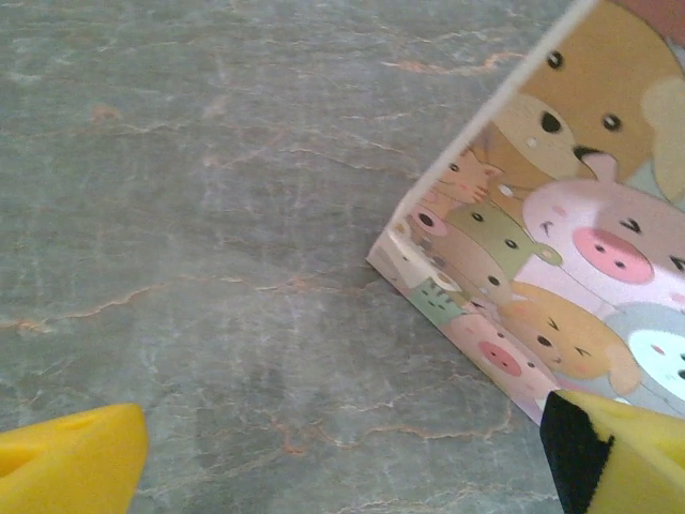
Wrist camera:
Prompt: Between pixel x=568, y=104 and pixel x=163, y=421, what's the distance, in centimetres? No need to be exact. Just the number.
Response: 25

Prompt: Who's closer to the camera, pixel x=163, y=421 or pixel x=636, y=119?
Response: pixel x=636, y=119

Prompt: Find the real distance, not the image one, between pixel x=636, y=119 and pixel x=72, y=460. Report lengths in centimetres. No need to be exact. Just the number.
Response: 14

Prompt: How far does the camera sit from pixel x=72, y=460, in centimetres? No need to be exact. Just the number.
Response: 7

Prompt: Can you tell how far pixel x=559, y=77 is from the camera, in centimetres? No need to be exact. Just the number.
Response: 11

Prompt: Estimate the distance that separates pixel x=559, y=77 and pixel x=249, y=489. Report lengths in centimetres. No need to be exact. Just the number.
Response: 25

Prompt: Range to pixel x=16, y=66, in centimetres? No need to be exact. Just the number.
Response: 29

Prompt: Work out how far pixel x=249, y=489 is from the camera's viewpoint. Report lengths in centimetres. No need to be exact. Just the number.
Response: 24

